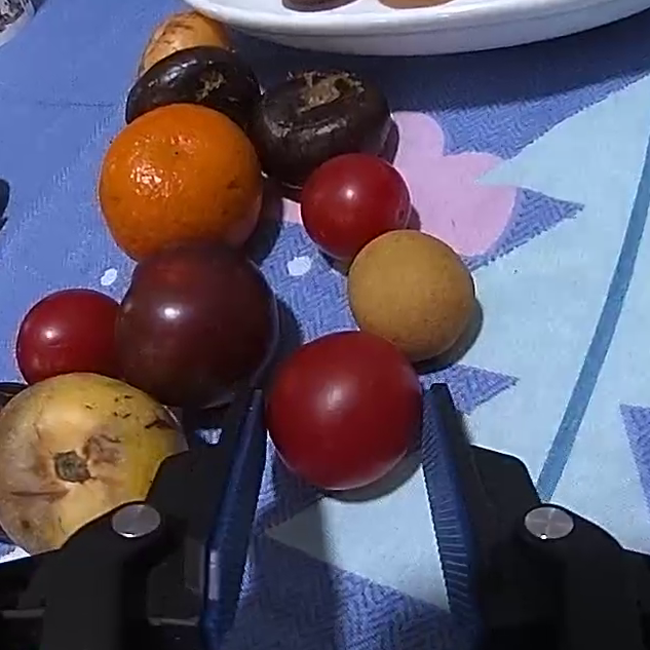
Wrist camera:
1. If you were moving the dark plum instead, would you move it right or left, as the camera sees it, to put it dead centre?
right
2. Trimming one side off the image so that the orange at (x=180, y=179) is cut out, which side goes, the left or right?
left
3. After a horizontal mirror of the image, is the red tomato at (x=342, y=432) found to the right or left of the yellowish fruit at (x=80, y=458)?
left
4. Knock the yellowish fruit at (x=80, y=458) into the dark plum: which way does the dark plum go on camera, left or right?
right
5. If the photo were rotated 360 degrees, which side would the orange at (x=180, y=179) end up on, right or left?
left
